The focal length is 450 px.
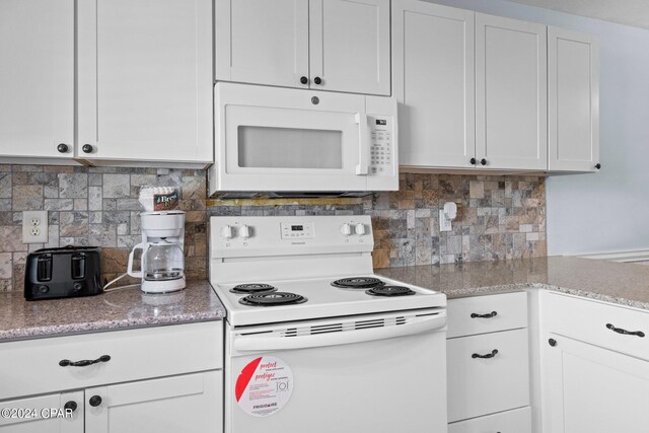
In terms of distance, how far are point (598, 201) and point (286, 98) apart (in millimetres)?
2273

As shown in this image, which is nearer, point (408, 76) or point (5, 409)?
point (5, 409)

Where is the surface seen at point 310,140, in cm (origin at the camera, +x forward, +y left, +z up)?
(182, 6, 31)

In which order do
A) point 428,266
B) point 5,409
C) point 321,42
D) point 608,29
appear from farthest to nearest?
point 608,29
point 428,266
point 321,42
point 5,409

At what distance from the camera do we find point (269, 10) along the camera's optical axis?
5.86 ft

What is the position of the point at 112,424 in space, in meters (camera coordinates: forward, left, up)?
(1.31, 0.62, -0.61)

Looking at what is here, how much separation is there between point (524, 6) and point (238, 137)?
6.79 feet

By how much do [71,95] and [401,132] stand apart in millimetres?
1306

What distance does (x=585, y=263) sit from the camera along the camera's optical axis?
244cm

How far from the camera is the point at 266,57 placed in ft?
5.86

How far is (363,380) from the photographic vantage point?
1492mm

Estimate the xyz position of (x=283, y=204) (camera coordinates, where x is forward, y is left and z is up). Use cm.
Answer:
(214, 20, 6)

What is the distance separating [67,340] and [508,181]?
92.1 inches

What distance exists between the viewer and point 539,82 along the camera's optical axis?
7.51 ft

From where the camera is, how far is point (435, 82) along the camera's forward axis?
207cm

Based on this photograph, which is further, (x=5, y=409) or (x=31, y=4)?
(x=31, y=4)

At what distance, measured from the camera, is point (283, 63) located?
5.94ft

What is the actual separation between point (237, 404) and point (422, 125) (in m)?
1.40

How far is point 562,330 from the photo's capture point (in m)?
1.80

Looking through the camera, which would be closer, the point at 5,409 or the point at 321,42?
the point at 5,409

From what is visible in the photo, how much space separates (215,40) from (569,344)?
1825mm

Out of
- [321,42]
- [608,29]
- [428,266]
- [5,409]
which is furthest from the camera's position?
[608,29]

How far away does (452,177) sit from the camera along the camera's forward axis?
2.49m
